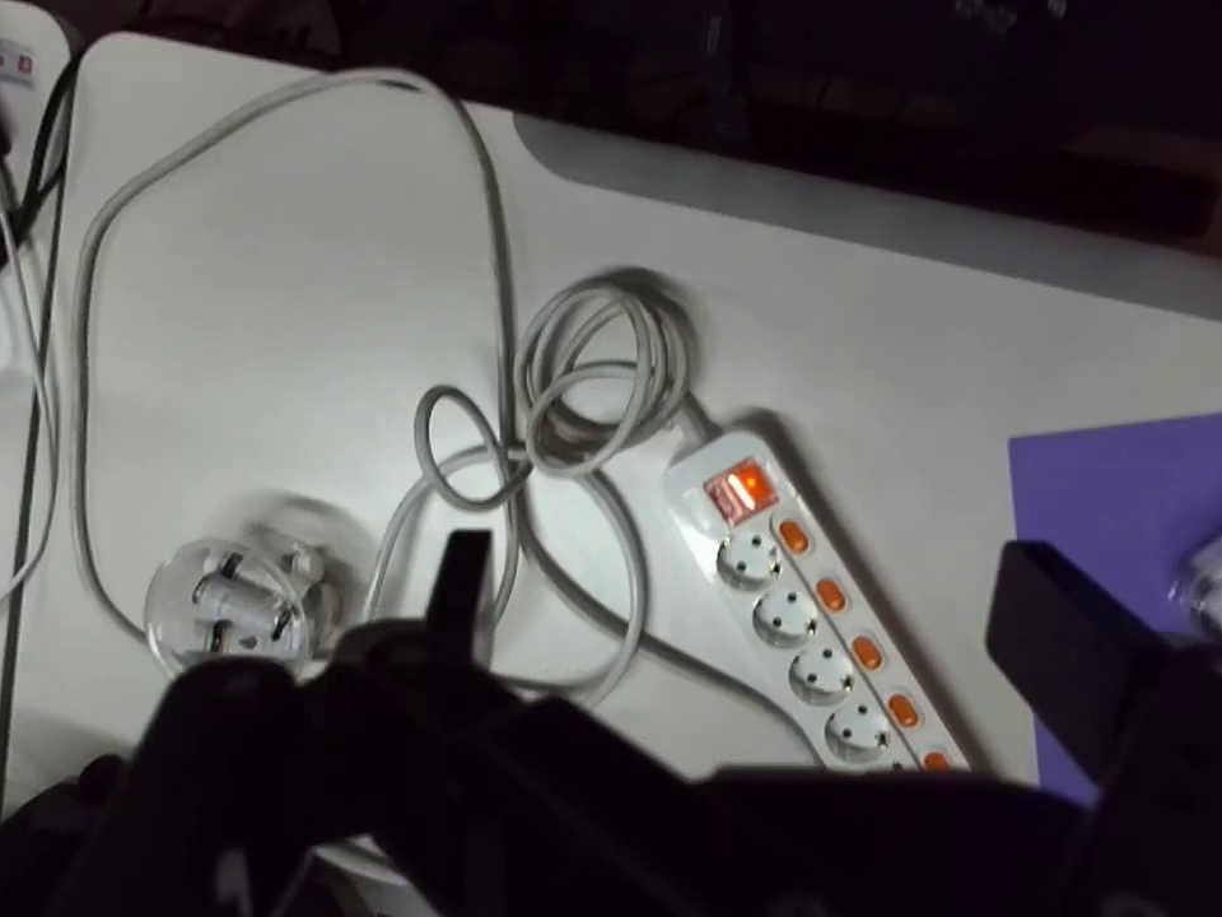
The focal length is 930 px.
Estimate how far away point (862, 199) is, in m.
0.564
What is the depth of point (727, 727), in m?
0.630
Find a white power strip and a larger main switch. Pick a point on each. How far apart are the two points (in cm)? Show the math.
White power strip: pixel (833, 625), depth ≈ 56.6 cm
Larger main switch: pixel (740, 490), depth ≈ 56.1 cm
Offset in the image plane ≈ 10.0 cm
Depth offset = 56.6 - 56.1 = 0.5 cm
Straight-line distance = sqrt(offset in the image plane^2 + depth offset^2) = sqrt(10.0^2 + 0.5^2) = 10.0 cm
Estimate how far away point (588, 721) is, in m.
0.096
